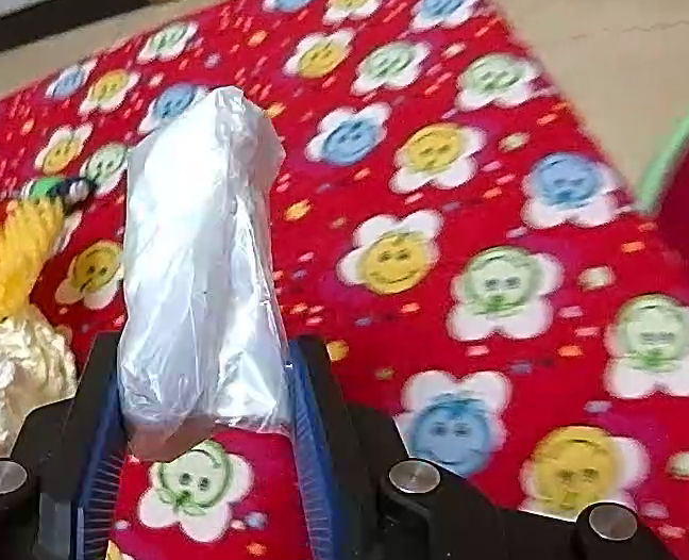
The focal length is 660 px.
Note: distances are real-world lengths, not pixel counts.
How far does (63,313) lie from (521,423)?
19.9 centimetres

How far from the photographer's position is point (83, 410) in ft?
0.30

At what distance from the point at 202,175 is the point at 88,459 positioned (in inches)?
2.35

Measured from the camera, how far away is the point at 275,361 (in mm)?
113

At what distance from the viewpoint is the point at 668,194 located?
29.0 cm

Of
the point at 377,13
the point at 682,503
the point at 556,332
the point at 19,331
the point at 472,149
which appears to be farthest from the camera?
the point at 377,13

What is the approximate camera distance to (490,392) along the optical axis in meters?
0.20

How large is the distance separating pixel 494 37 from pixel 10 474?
0.29 meters

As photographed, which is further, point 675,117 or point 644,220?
point 675,117

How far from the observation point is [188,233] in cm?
11.4

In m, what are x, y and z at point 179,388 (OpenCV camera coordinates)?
(-0.026, 0.018, 0.103)

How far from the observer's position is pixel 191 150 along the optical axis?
0.408 ft

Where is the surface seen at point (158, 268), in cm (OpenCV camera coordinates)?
(-3.2, -0.2, 11.1)

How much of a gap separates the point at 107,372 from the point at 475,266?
15.8 centimetres

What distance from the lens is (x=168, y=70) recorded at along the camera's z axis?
368 mm

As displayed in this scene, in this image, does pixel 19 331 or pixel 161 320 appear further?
pixel 19 331

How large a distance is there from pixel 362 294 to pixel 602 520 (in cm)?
16.8

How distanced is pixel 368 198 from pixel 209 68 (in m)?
0.15

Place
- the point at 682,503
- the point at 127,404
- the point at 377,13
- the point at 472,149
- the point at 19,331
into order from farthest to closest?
the point at 377,13 → the point at 472,149 → the point at 19,331 → the point at 682,503 → the point at 127,404

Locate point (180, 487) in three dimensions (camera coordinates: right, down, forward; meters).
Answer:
(-0.053, 0.072, 0.214)

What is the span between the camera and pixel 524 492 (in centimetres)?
18.4

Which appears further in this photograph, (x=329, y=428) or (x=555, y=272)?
(x=555, y=272)

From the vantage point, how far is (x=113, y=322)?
0.871ft
